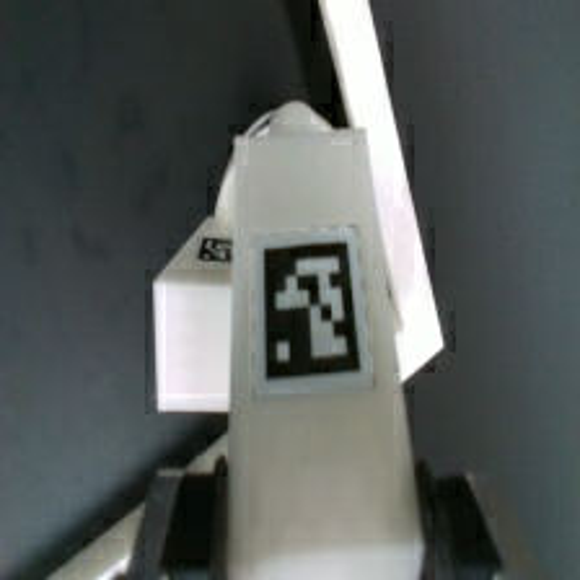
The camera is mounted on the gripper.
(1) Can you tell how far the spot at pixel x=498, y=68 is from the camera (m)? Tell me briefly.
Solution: 0.257 meters from the camera.
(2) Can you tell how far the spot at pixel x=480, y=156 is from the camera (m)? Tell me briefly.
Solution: 0.267 meters from the camera.
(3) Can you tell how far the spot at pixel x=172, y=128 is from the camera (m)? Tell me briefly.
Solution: 0.251 meters from the camera.
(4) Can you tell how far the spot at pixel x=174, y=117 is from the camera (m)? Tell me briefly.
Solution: 0.249 meters from the camera.
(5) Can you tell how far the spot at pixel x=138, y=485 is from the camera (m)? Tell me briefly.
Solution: 0.301 meters from the camera.
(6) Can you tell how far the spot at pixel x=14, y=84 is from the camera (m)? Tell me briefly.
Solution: 0.240 meters from the camera.
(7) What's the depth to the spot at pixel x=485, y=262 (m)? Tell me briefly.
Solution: 0.282 meters, roughly.
